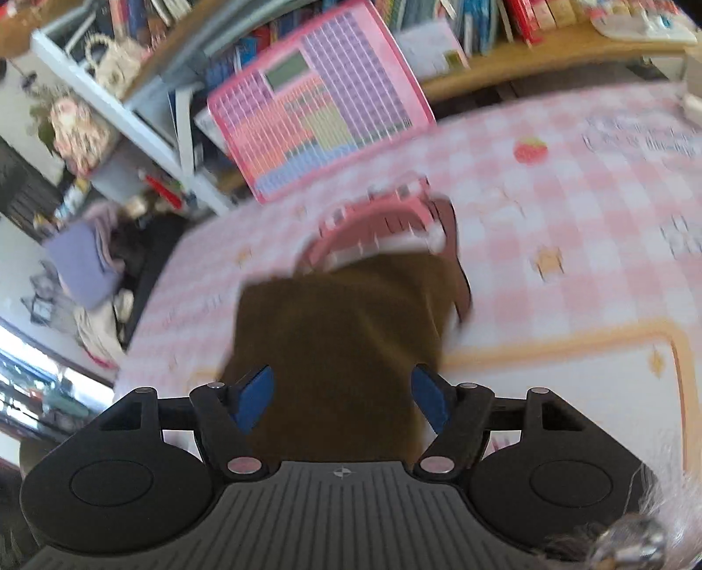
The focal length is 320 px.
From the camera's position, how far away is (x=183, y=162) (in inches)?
20.44

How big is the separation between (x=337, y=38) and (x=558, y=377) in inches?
17.59

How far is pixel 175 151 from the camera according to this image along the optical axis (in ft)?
1.751

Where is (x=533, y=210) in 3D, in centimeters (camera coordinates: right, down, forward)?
(16.3, -6.9, 23.5)

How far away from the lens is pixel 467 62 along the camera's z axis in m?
0.339

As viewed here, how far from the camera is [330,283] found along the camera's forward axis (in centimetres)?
21.7

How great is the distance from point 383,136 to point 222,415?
0.410 metres

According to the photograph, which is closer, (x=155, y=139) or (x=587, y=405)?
(x=587, y=405)

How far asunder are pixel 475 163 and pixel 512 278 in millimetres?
148

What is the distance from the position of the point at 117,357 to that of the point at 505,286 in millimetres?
831

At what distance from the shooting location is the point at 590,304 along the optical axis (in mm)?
172

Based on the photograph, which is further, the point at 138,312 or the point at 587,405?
the point at 138,312

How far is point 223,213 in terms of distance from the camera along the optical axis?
64.0 cm

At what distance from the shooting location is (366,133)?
0.404m

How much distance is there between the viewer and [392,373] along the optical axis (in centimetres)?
18.0

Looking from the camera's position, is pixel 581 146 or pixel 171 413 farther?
pixel 581 146

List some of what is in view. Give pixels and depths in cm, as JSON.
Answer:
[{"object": "pink toy board", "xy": [316, 101], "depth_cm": 40.0}]

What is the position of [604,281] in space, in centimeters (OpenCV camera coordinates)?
(18.3, -0.7, 17.2)
